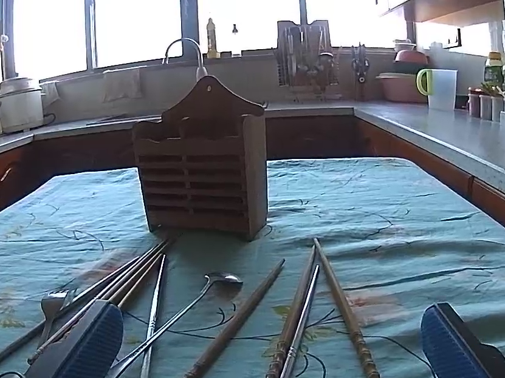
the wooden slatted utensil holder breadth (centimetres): 16
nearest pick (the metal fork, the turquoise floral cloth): metal fork
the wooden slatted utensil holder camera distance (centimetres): 41
